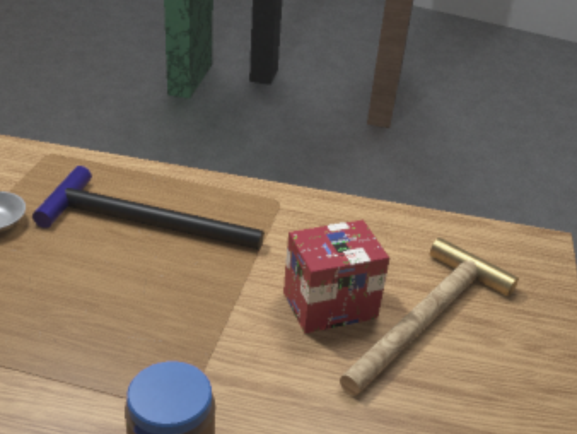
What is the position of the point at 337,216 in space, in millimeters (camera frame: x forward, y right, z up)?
(1022, 66, 1)

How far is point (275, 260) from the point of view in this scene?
3.078ft

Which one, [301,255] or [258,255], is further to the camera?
[258,255]

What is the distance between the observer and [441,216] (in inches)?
40.89

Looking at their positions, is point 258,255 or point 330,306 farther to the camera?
point 258,255

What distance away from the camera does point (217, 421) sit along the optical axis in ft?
2.41

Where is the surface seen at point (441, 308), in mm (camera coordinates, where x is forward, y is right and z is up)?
(863, 176, -105)

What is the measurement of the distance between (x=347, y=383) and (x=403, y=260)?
9.34 inches

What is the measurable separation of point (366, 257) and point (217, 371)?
19.9cm

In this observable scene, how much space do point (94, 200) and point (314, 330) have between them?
0.34m

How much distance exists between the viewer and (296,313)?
855 millimetres

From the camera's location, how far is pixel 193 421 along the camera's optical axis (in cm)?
61.2

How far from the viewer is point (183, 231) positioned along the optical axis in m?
0.96

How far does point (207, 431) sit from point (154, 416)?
0.05 meters

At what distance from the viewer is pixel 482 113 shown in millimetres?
2736

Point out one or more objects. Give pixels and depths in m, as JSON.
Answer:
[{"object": "box", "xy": [335, 275], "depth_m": 0.800}, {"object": "hammer", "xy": [427, 310], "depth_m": 0.848}, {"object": "jar", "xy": [171, 429], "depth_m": 0.606}]

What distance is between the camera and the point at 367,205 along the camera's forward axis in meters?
1.05
